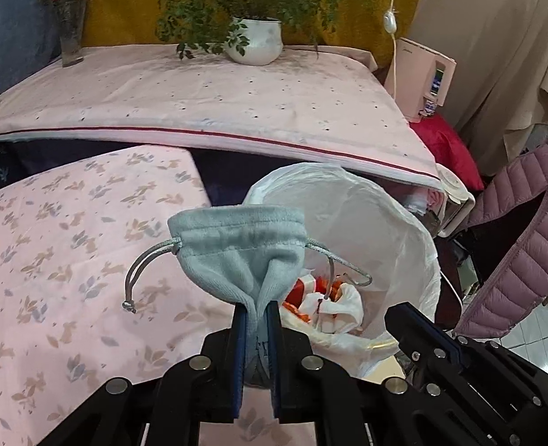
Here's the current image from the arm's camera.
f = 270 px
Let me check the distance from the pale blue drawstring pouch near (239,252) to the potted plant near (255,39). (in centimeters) 68.9 cm
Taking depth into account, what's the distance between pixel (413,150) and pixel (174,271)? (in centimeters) 43.6 cm
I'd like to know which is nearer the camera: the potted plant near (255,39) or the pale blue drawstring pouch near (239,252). the pale blue drawstring pouch
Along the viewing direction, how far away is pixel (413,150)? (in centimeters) 44.0 cm
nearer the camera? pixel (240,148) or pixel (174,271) pixel (174,271)
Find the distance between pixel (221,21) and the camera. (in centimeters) 58.7 cm
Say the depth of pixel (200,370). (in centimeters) 7.1 cm
